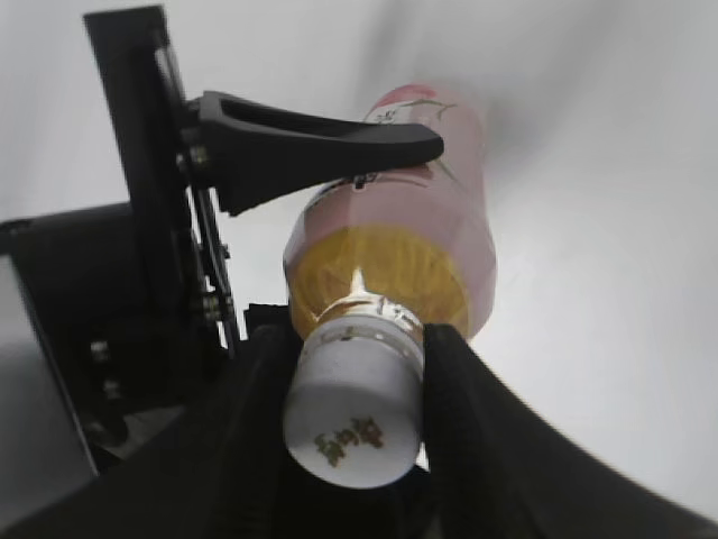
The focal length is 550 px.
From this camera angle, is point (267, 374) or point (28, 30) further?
point (28, 30)

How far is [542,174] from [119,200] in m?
0.296

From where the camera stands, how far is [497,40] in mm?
305

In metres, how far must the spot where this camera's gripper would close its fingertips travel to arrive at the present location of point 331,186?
0.062

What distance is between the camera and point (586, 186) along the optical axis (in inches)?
11.97

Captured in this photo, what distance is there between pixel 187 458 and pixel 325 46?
0.305 m

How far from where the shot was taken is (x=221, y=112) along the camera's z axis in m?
0.160

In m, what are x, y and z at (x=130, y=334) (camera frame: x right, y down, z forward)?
(-0.062, 0.023, 0.150)

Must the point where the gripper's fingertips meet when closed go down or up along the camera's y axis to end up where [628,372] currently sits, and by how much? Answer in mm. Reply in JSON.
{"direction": "down", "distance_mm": 44}

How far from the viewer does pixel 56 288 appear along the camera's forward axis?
142 mm

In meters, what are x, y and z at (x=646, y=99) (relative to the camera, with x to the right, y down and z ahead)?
(0.148, -0.077, 0.287)

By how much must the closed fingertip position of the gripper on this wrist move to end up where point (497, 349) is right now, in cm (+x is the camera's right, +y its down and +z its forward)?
(8.4, 3.6, 21.4)

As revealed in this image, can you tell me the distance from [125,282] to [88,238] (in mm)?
15

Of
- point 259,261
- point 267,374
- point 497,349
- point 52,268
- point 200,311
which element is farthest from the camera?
point 259,261

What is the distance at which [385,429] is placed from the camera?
101 mm

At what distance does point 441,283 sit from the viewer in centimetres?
13.9

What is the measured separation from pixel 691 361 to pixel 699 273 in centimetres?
4.9

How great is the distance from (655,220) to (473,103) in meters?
0.116

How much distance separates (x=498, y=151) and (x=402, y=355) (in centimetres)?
23.3

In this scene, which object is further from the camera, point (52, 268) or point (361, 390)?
point (52, 268)

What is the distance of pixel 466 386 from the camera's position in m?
0.090

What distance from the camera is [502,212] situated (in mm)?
321

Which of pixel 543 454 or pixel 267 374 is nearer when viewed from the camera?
pixel 543 454

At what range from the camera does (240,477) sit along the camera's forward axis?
7.4 centimetres

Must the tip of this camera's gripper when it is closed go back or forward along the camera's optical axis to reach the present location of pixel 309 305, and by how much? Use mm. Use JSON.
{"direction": "forward", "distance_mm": 21}

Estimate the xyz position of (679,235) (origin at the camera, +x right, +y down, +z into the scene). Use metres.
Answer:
(0.168, -0.007, 0.293)

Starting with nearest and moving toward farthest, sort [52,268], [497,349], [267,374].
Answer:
[267,374]
[52,268]
[497,349]
